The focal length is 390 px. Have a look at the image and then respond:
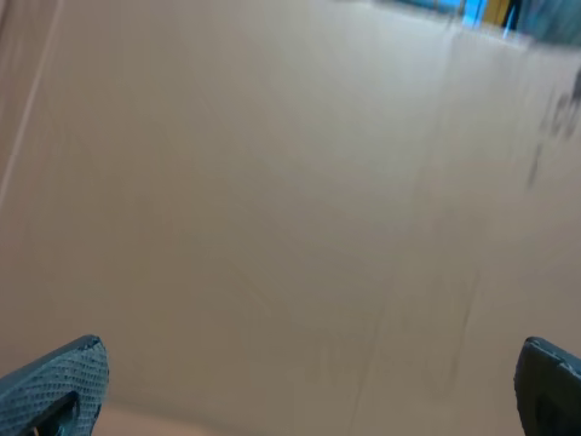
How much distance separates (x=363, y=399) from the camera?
0.641 m

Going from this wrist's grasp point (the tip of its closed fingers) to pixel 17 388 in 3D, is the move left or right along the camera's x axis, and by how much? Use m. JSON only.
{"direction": "left", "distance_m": 0.051}

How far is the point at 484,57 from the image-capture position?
657 millimetres

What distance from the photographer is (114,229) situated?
2.146ft

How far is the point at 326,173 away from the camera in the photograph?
653mm

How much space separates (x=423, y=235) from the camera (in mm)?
649

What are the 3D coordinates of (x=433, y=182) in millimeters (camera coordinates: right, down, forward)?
(242, -60, 652)

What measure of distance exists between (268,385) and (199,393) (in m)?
0.112

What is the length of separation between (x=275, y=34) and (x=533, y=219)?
0.540 m

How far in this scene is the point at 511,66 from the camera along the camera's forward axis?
0.656 metres

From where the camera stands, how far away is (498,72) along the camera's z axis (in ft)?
2.153

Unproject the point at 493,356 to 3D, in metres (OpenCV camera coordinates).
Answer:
(0.343, 0.234, 0.644)

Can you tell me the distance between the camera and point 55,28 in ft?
2.214

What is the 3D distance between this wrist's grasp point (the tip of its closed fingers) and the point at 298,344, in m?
0.576

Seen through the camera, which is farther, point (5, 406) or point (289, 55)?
point (289, 55)

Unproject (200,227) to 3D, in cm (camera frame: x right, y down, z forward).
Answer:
(-14.7, 1.5, 65.2)

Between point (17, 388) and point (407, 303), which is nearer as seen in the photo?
point (17, 388)

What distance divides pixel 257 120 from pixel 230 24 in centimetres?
17.1

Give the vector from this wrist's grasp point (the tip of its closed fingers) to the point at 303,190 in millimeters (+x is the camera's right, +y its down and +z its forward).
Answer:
(19, -79, 558)

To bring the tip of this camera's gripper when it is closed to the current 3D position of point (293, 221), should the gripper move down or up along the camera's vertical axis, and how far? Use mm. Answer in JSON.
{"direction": "up", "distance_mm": 29}

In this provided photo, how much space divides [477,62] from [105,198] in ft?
2.184

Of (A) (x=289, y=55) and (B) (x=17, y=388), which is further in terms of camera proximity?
(A) (x=289, y=55)

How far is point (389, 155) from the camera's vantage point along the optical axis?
2.145ft

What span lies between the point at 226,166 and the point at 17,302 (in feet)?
1.326

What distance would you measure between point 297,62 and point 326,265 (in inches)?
13.55
